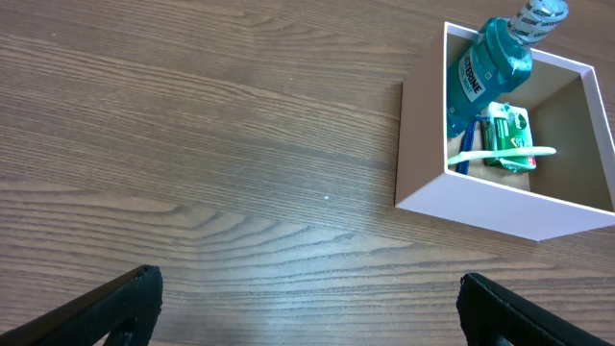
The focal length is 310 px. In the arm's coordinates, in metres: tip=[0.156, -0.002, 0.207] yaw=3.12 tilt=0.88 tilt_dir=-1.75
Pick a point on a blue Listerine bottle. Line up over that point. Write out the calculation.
Blue Listerine bottle: at (492, 68)
Where the gripper would land: (261, 299)
Offset right in the picture: about 0.199 m
Offset up in the picture: about 0.206 m
Picture right, in the arm's axes = (cos(yaw), sin(yaw)) = (cos(3.12), sin(3.12)) = (-1.000, 0.022)
Picture up, in the arm's axes = (-sin(yaw), cos(yaw)) = (-0.022, -1.000)
Move = offset right * picture right + offset up * picture up = 0.199 * (-1.000, 0.022) + 0.206 * (-0.022, -1.000) = (-0.204, -0.202) m
Target = tip + move = (0.156, -0.002) + (-0.204, -0.202) = (-0.048, -0.204) m
Length of the move = sqrt((-0.204)^2 + (-0.202)^2) = 0.287 m
Lined up before moving (within 0.02 m)? 0.287 >= 0.02, so no
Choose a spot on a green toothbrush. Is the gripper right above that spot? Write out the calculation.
Green toothbrush: at (532, 150)
Where the gripper would land: (261, 299)
Offset right in the picture: about 0.307 m
Offset up in the picture: about 0.169 m
Picture right, in the arm's axes = (cos(yaw), sin(yaw)) = (cos(3.12), sin(3.12)) = (-1.000, 0.022)
Picture up, in the arm's axes = (-sin(yaw), cos(yaw)) = (-0.022, -1.000)
Move = offset right * picture right + offset up * picture up = 0.307 * (-1.000, 0.022) + 0.169 * (-0.022, -1.000) = (-0.311, -0.162) m
Target = tip + move = (0.156, -0.002) + (-0.311, -0.162) = (-0.155, -0.164) m
Length of the move = sqrt((-0.311)^2 + (-0.162)^2) = 0.351 m
Lined up (within 0.02 m)? 0.351 >= 0.02, so no
